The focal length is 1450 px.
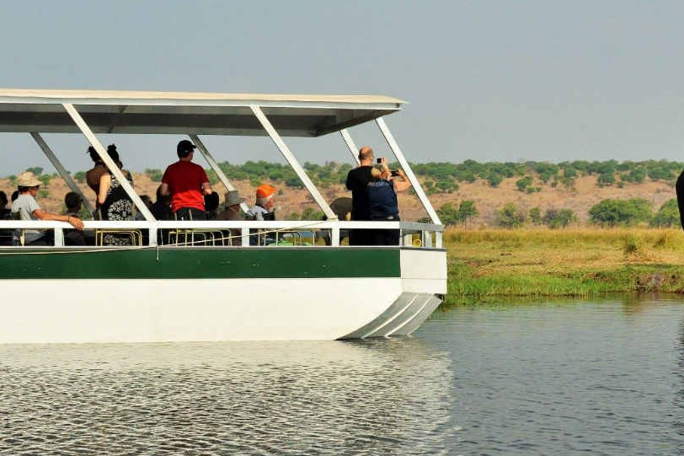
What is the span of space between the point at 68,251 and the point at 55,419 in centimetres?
535

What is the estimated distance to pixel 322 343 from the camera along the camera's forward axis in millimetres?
16651

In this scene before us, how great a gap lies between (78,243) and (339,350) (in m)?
3.21

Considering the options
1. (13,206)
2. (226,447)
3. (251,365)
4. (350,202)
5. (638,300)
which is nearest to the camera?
(226,447)

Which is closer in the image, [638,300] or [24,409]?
[24,409]

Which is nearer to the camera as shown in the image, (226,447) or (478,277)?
(226,447)

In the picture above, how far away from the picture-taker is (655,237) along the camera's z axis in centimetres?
4166

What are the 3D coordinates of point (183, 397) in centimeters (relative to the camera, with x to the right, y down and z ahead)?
(-132, 141, 1211)

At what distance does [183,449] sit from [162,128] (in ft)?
33.5

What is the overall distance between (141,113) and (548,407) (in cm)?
820

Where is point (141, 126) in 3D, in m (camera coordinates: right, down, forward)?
(-2.66, -1.34, 19.46)

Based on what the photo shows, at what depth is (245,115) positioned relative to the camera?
1848cm

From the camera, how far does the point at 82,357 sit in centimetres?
1499

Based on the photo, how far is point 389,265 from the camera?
54.6ft

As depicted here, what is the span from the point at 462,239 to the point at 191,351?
34245mm

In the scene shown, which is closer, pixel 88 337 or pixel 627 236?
pixel 88 337

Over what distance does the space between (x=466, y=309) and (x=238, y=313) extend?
8704mm

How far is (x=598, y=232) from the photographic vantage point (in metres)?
52.3

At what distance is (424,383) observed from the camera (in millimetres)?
13282

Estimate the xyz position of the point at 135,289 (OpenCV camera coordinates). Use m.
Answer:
(-2.30, 0.68, 16.21)

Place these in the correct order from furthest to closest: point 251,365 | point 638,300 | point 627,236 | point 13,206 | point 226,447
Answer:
point 627,236, point 638,300, point 13,206, point 251,365, point 226,447

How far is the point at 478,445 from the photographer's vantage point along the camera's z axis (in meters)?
9.87

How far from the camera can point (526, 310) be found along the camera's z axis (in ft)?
78.4
